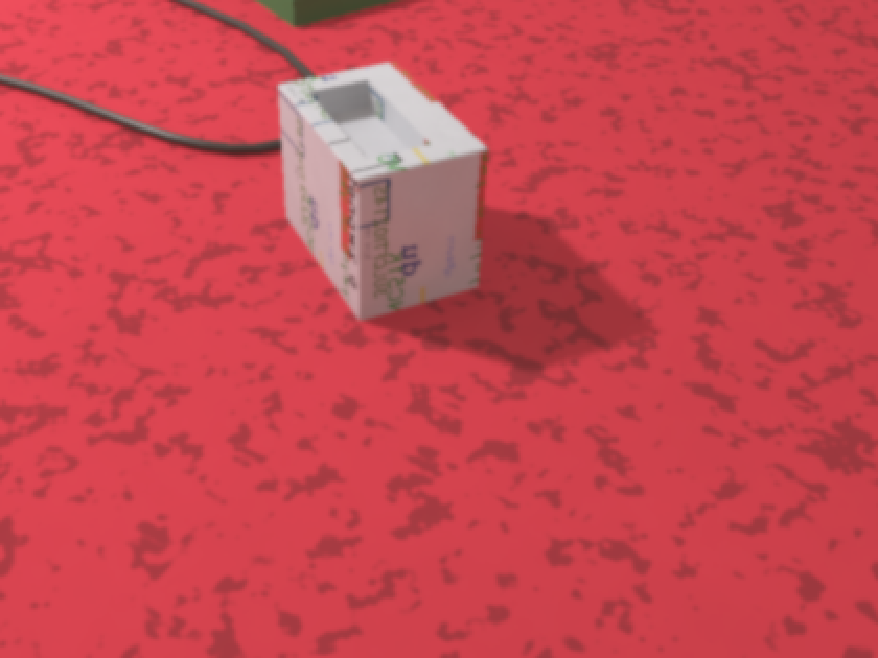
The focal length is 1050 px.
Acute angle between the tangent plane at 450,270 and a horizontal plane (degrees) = 90
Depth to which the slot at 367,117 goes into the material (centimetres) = 0.9
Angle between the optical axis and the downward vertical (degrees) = 50
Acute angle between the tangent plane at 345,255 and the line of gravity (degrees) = 0
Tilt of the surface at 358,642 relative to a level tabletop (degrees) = 0
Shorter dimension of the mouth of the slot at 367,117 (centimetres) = 2.0
